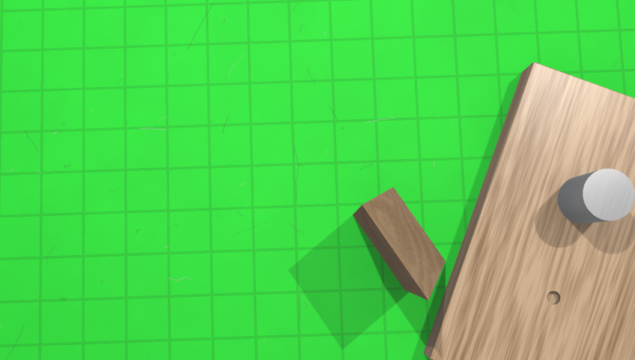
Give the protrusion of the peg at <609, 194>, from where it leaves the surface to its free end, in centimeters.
3.7

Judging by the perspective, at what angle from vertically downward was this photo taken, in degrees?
6

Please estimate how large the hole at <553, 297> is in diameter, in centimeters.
0.8

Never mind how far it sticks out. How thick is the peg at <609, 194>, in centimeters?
2.7

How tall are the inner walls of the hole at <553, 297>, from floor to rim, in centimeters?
0.4

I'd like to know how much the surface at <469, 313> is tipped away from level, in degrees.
0

